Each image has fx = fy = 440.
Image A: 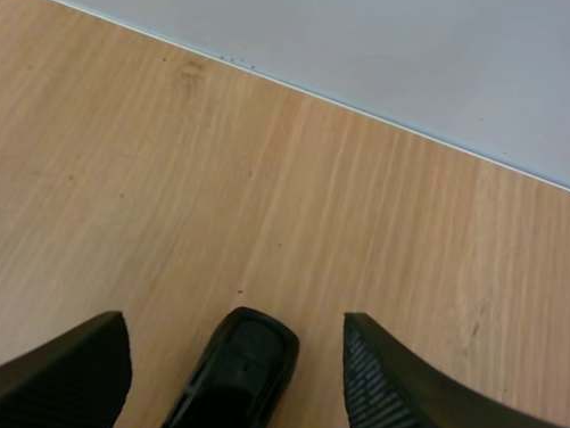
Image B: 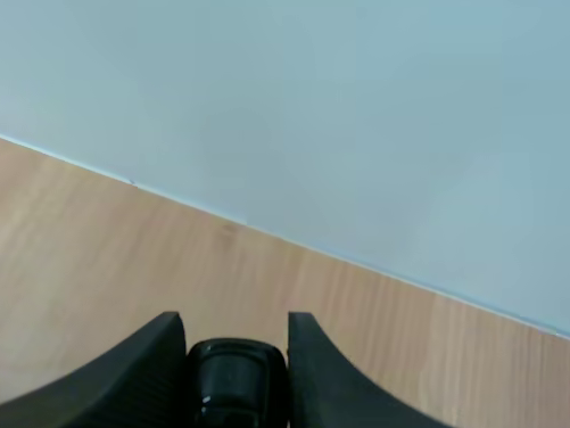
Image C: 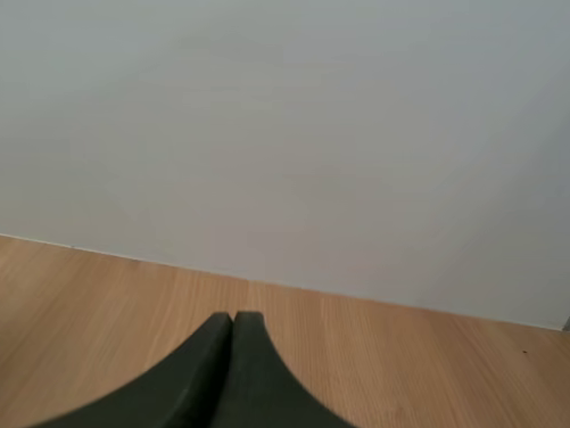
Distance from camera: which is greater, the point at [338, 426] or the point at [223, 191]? The point at [223, 191] is the farther one.
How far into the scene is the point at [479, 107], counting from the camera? Estimated at 438 mm.
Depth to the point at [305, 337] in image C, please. The depth is 443 mm.
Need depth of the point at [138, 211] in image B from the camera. It's about 274 mm away.
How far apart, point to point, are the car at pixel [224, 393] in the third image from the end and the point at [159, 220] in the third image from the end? Best guess: 68 mm.
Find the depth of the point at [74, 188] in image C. Around 468 mm.
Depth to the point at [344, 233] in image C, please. 495 mm, roughly.
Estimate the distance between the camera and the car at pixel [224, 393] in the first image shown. Estimated at 126 mm.
